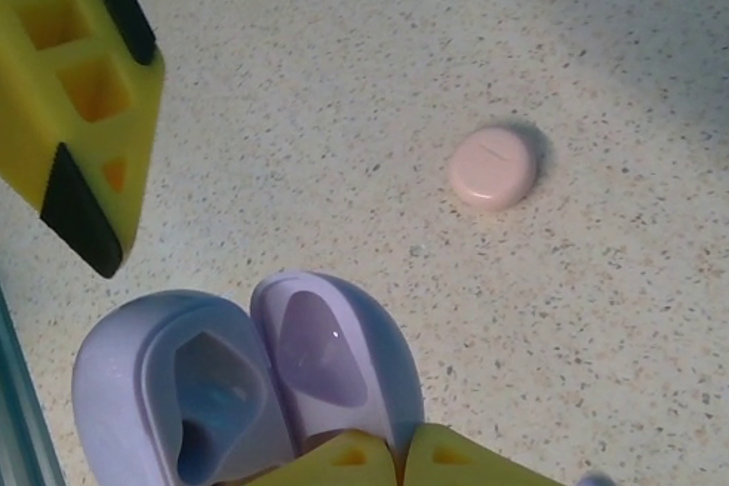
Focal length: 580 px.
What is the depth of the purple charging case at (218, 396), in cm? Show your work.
Real span: about 4.7 cm
Endpoints: (85, 450), (395, 325)
Span in the image = sqrt((395 - 85)^2 + (450 - 325)^2) = 334 px
Distance from the camera = focal length * real span / span in the image = 580 * 4.7 / 334 = 8.2 cm
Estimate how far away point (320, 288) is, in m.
0.08
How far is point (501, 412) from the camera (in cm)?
29.9
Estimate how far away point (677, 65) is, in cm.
31.9
